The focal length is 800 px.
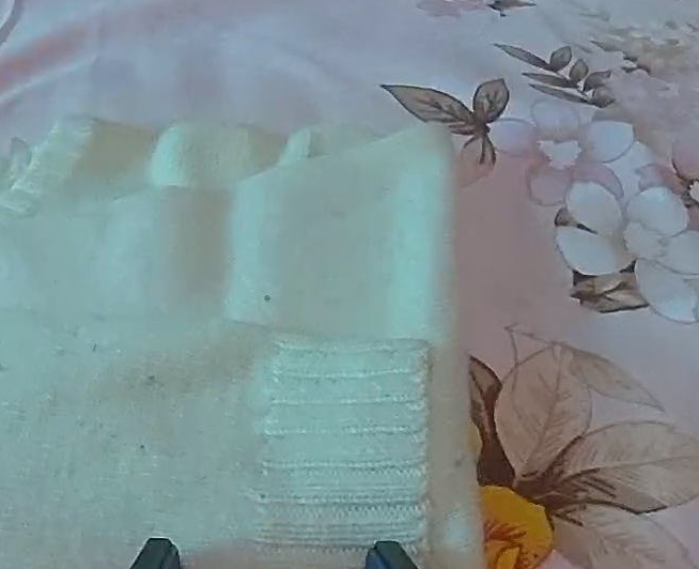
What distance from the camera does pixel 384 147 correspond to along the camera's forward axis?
265mm

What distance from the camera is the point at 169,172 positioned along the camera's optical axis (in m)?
0.257

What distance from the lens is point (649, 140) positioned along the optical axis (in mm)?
281

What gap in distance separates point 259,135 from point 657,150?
0.145 meters

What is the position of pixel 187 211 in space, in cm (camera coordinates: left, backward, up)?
(4.9, -23.9, 2.3)

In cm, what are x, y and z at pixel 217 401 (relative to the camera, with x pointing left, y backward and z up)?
(3.2, -18.8, -2.8)

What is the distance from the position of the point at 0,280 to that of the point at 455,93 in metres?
0.183

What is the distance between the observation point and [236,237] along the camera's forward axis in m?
0.231

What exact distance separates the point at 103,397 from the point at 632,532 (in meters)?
0.132

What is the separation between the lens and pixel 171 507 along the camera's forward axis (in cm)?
16.7

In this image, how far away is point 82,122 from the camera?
10.80 inches

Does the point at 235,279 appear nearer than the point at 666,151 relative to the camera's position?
Yes

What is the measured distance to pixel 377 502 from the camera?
0.164 m

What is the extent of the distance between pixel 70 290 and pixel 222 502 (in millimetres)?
83

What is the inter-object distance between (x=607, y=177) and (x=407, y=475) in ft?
0.488

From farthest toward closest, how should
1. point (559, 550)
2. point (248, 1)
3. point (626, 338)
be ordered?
point (248, 1)
point (626, 338)
point (559, 550)

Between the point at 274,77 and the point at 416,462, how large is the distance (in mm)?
192

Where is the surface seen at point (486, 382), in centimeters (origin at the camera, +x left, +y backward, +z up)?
(-3.6, -20.6, -2.5)

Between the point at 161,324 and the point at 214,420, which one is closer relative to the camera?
the point at 214,420

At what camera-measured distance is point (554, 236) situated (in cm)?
24.6

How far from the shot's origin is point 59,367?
195 mm

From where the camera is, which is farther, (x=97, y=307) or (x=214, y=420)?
(x=97, y=307)

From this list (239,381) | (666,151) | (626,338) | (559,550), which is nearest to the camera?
(559,550)
